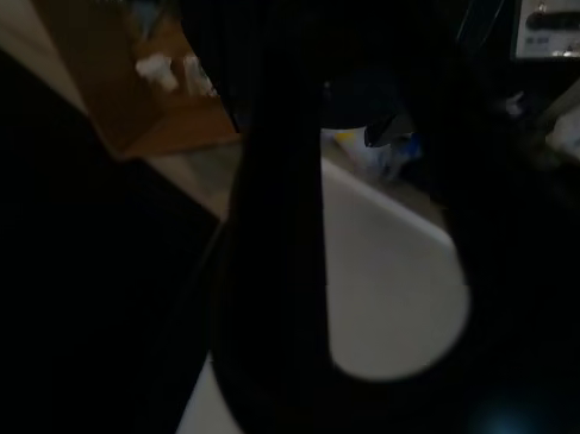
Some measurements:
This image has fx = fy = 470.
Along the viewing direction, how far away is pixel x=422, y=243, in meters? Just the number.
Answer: 0.644
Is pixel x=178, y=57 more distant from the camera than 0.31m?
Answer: Yes.
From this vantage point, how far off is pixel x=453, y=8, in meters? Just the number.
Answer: 0.068
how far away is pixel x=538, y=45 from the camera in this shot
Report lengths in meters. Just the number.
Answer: 0.568
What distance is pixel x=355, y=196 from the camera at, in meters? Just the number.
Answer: 0.642
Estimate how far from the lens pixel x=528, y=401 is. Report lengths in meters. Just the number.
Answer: 0.036
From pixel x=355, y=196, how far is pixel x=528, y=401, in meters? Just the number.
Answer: 0.611
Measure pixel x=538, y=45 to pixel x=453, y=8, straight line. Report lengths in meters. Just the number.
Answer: 0.596
